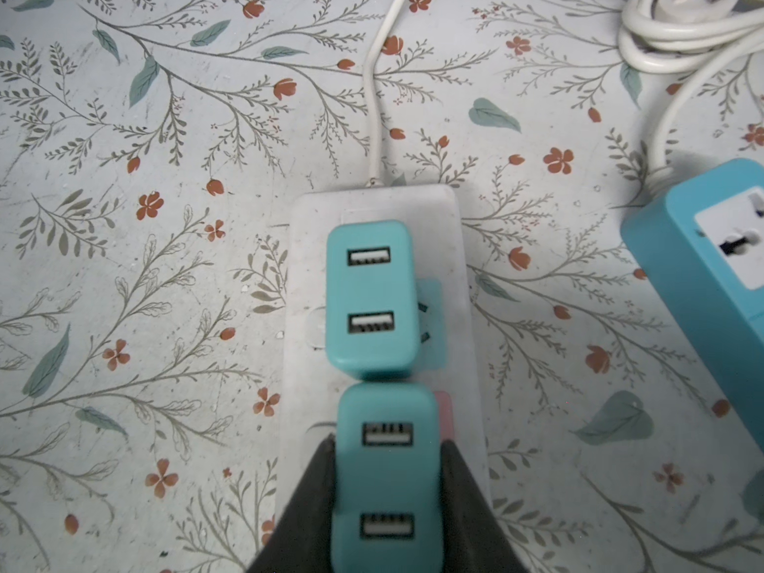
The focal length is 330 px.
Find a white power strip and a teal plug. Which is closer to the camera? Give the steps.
White power strip: pixel (424, 206), depth ~ 14.9 cm
Teal plug: pixel (388, 516), depth ~ 7.7 cm
Comparison: 7.7 < 14.9
Closer to the camera: teal plug
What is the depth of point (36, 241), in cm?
19.3
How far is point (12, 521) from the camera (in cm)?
15.0
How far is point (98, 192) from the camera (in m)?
0.20
